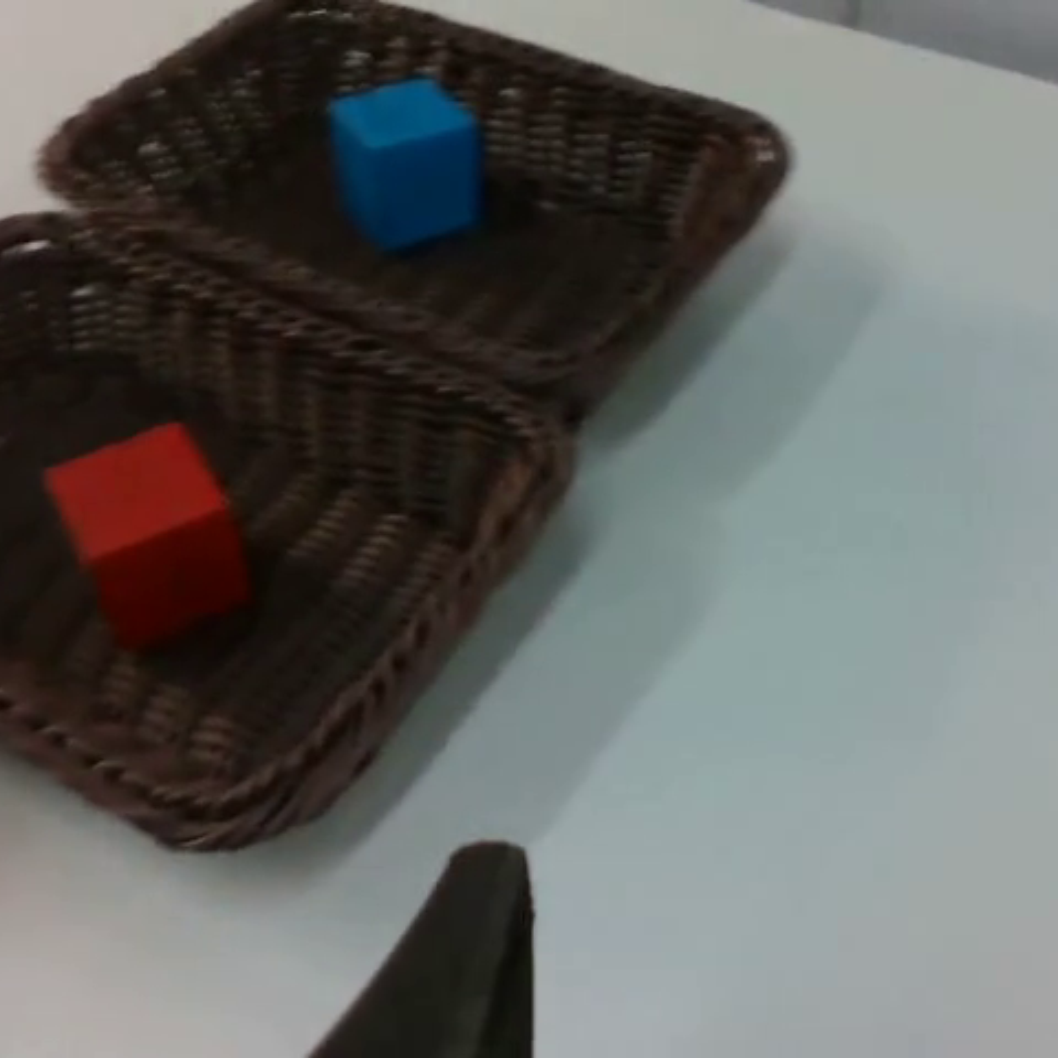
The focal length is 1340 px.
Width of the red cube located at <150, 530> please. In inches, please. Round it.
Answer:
2 inches.
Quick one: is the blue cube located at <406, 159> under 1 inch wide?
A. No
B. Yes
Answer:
A
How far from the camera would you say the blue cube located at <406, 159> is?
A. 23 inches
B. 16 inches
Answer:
A
